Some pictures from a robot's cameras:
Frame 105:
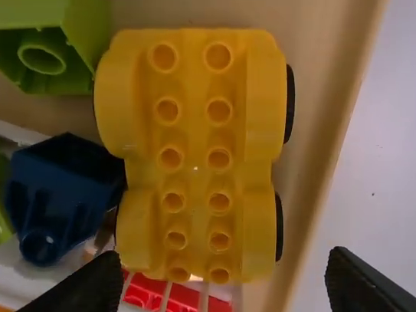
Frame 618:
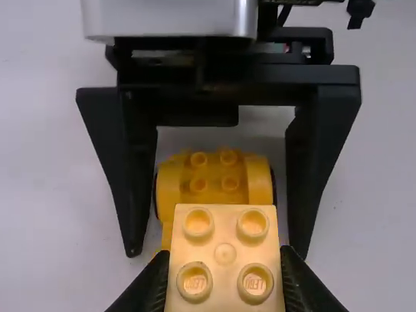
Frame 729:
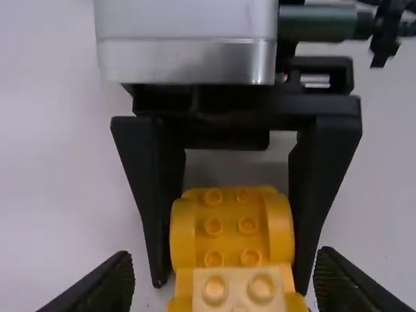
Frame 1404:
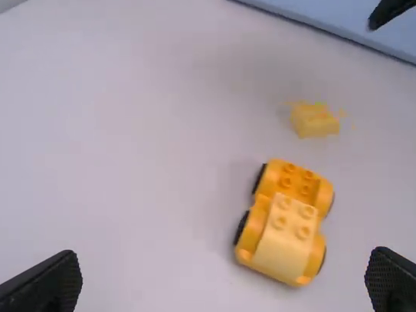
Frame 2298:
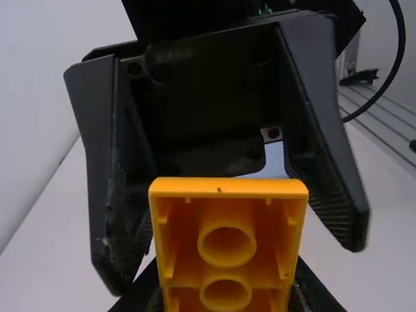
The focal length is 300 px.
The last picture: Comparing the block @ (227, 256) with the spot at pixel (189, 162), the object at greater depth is the spot at pixel (189, 162).
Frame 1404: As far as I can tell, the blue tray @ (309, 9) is 48 cm from the camera.
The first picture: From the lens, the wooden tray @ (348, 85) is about 11 cm away.
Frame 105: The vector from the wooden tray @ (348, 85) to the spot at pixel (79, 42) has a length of 9 cm.
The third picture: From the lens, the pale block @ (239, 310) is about 10 cm away.
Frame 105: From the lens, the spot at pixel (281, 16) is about 10 cm away.
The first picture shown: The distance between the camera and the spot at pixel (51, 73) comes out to 10 cm.
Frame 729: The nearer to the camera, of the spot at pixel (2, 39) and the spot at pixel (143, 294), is the spot at pixel (143, 294).
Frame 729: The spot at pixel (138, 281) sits 15 cm from the camera.
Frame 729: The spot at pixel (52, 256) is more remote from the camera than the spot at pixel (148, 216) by 3 cm.
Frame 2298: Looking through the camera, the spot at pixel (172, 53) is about 12 cm away.
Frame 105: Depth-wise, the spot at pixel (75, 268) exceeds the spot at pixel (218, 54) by 2 cm.
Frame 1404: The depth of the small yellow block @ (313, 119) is 29 cm.
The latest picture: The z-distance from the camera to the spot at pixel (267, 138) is 14 cm.
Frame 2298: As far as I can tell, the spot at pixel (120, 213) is 8 cm from the camera.
